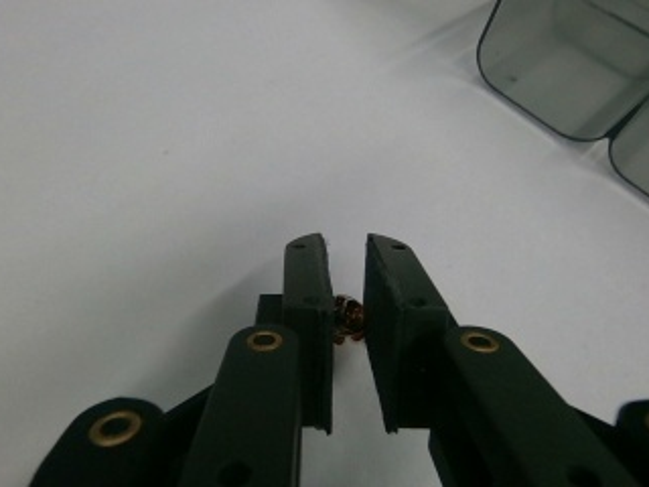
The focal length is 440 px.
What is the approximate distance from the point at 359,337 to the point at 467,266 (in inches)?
2.09

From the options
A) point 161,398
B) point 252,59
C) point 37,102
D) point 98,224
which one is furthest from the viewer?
point 252,59

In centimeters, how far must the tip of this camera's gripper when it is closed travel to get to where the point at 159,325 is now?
5.2

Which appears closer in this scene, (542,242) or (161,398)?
(161,398)

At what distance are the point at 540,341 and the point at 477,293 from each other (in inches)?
0.87

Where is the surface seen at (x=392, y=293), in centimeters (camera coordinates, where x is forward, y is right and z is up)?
(8.0, 1.2, -0.9)

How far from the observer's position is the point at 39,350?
0.362 ft

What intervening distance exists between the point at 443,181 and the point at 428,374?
0.318 ft

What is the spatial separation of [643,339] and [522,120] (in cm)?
9.1

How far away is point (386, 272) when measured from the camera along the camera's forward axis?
8.6cm

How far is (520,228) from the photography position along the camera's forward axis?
0.497ft

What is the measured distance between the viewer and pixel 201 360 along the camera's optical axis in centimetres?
11.5

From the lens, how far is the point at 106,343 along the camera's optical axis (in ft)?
0.372

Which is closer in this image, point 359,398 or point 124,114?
point 359,398

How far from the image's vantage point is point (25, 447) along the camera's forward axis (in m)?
0.099

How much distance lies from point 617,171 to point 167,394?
6.75 inches

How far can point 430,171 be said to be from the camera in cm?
15.9

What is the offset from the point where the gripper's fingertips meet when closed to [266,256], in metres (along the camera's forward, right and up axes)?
(0.019, -0.022, 0.004)

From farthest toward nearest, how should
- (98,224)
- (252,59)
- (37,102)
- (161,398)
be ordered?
(252,59) > (37,102) > (98,224) > (161,398)

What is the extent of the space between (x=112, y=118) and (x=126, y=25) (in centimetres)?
5.4

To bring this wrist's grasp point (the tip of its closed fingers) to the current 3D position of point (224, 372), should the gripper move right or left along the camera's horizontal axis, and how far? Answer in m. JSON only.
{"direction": "left", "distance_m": 0.019}

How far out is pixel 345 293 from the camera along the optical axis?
0.126 meters

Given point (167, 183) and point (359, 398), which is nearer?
point (359, 398)

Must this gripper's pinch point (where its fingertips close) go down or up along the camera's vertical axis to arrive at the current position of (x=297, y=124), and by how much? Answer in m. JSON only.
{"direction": "up", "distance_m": 0.051}

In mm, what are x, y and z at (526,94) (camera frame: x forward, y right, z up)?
(183, 82, 61)

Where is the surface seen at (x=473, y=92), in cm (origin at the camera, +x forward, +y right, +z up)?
(18.4, 6.1, 6.3)

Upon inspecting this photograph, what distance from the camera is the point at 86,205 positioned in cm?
13.4
